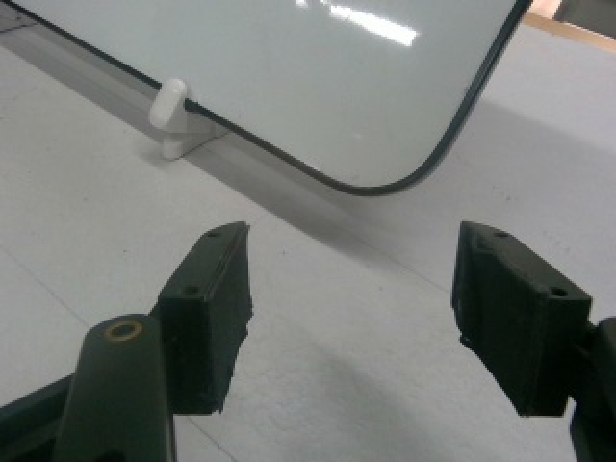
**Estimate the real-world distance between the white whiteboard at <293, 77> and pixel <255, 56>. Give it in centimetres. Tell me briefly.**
Around 2.0 cm, point to point.

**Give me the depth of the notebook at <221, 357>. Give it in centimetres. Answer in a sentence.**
This image doesn't seem to have a notebook in it.

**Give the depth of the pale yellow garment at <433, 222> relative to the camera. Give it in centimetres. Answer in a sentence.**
This image doesn't seem to have a pale yellow garment in it.

